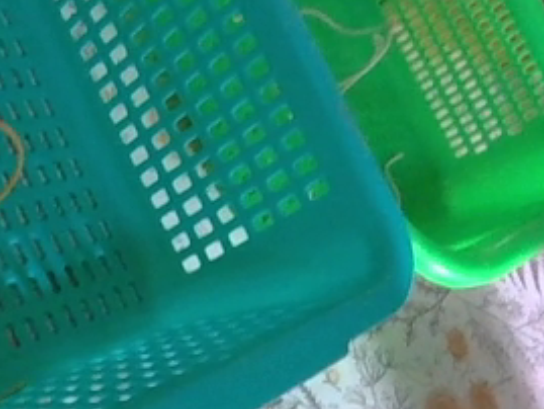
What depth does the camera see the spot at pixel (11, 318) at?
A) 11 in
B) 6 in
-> A)
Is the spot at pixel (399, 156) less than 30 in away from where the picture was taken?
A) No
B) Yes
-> B)
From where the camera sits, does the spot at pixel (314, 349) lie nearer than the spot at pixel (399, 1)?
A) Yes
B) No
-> A)
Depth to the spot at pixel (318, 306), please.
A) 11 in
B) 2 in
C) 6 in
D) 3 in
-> A)
